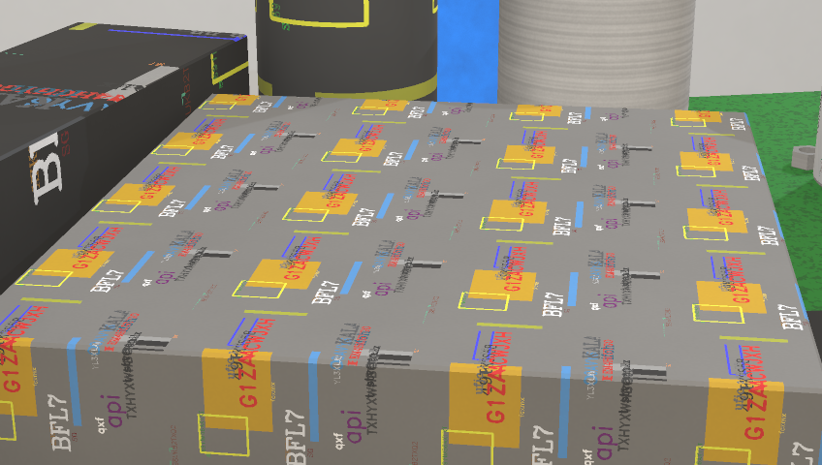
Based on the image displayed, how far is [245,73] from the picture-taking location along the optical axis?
0.531m

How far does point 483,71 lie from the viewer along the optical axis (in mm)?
1878

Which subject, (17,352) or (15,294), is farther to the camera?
(15,294)

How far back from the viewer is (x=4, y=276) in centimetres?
39.2

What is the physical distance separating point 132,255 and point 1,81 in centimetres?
13.6

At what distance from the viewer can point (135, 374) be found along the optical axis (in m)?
0.305

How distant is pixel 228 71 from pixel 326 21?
0.143 ft

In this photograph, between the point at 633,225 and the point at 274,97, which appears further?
the point at 274,97

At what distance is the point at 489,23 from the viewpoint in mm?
1857

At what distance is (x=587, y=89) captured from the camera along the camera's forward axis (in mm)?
525

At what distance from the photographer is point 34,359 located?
12.07 inches

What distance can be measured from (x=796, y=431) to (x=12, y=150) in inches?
8.71

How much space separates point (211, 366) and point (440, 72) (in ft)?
5.207

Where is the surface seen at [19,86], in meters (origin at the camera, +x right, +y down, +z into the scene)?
(-0.124, -0.046, 0.455)

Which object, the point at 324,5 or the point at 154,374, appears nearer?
the point at 154,374

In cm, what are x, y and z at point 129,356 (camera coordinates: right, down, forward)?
(-6.0, 2.6, 30.3)

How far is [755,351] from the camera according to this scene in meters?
0.301

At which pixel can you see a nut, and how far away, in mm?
[804,157], 599 mm
